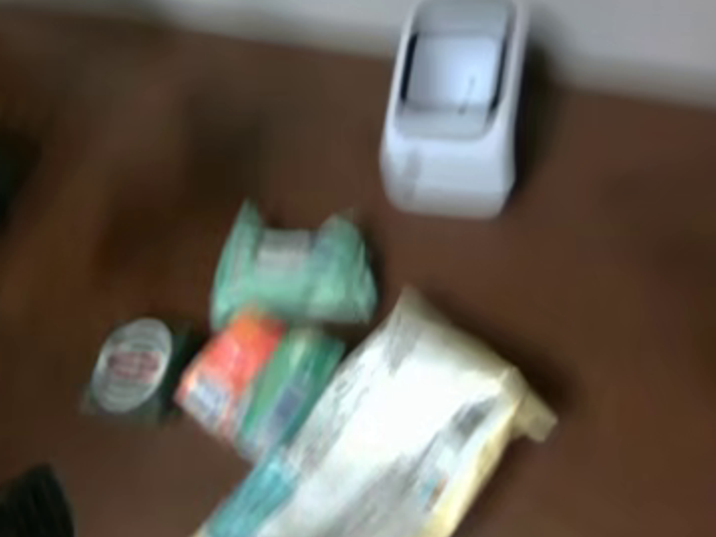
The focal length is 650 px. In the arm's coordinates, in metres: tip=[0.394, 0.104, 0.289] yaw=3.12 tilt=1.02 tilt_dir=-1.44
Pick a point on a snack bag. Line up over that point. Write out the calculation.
Snack bag: pixel (375, 464)
Where the gripper would land: below the picture
Gap right in the picture ≈ -0.067 m
Gap up in the picture ≈ 0.079 m
Picture right, in the arm's axes = (cos(yaw), sin(yaw)) = (cos(3.12), sin(3.12)) = (-1.000, 0.022)
Picture up, in the arm's axes = (-sin(yaw), cos(yaw)) = (-0.022, -1.000)
Move = gap right × picture right + gap up × picture up = -0.067 × (-1.000, 0.022) + 0.079 × (-0.022, -1.000) = (0.065, -0.080) m
New position = tip + move = (0.394, 0.104) + (0.065, -0.080) = (0.459, 0.024) m
Length of the move = √(0.065² + (-0.080)²) = 0.103 m
Lined up before moving (within 0.02 m)? 0.103 ≥ 0.02, so no
